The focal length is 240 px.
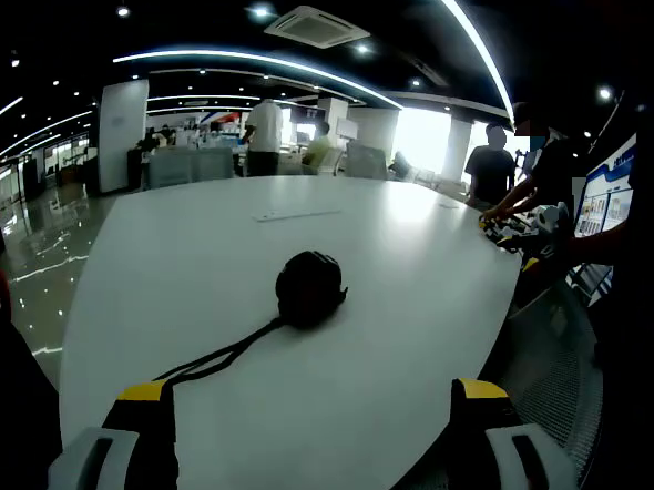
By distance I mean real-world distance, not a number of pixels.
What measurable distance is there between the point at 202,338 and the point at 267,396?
11.4cm

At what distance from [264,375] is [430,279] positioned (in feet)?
1.18

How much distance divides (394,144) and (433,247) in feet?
19.07

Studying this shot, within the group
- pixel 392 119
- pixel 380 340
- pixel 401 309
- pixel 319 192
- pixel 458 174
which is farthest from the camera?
pixel 392 119

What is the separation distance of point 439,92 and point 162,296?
18.796 feet

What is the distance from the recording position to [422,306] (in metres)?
0.36

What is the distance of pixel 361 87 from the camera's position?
4422 millimetres

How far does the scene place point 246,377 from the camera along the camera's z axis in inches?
8.36

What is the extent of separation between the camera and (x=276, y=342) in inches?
10.40

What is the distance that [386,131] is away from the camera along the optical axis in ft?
18.43

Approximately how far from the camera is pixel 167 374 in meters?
0.19

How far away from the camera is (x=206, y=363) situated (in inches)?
8.52

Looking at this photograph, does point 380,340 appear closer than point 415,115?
Yes

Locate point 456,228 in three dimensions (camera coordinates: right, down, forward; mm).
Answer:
(482, -69, 785)

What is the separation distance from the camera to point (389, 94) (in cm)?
480.3

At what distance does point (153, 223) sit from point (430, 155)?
569.7cm

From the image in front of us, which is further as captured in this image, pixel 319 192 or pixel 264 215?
pixel 319 192

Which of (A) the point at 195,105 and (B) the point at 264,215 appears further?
(A) the point at 195,105

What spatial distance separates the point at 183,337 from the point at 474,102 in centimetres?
558.3

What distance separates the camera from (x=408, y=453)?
5.81 inches

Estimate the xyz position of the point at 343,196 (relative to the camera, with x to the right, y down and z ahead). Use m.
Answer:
(0.061, -0.186, 0.892)

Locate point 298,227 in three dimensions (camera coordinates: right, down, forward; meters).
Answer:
(-0.069, -0.042, 0.573)

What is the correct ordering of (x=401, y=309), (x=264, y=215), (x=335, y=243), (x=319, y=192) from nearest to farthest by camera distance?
(x=401, y=309), (x=335, y=243), (x=264, y=215), (x=319, y=192)
